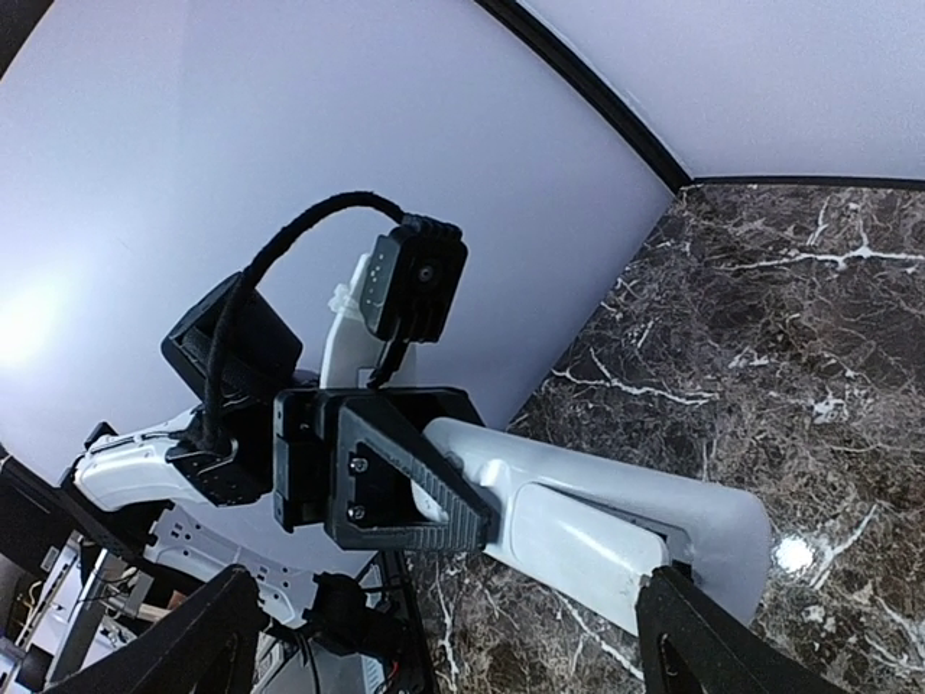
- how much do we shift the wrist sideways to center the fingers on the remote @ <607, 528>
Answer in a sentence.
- The horizontal offset in the image from the tool tip to the remote @ <607, 528> is 41 mm to the right.
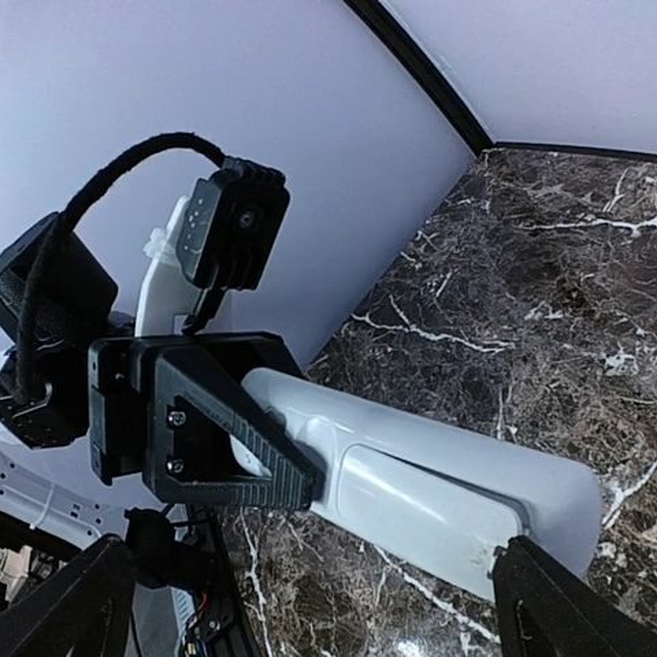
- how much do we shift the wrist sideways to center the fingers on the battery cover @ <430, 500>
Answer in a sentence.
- The horizontal offset in the image from the tool tip to the battery cover @ <430, 500> is 30 mm to the right.
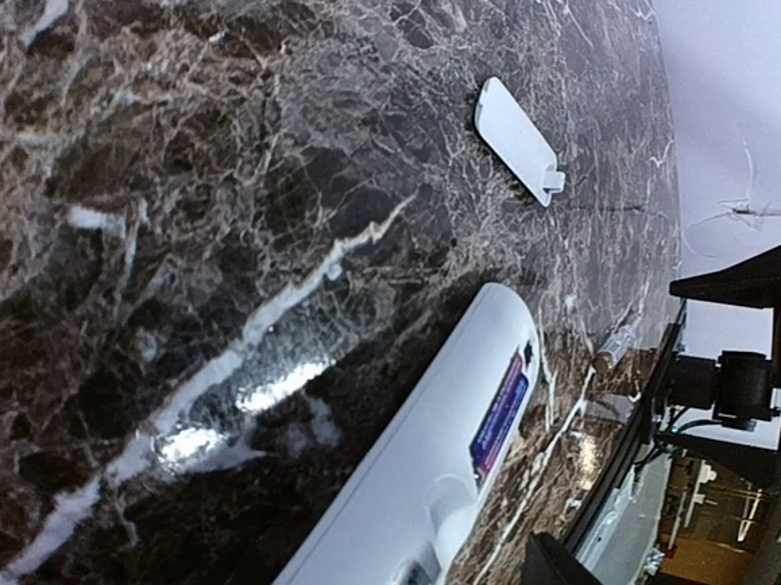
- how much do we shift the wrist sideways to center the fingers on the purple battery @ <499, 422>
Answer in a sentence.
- The horizontal offset in the image from the tool tip to the purple battery @ <499, 422> is 29 mm to the right.
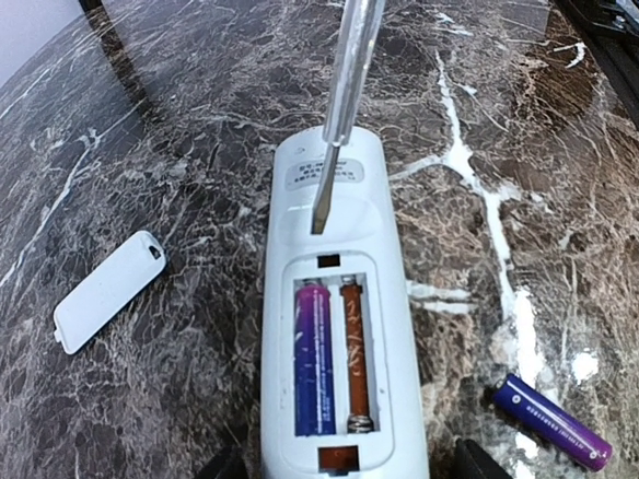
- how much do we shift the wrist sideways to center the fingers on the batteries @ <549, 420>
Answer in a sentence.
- The horizontal offset in the image from the tool tip to the batteries @ <549, 420> is 57 mm to the right.
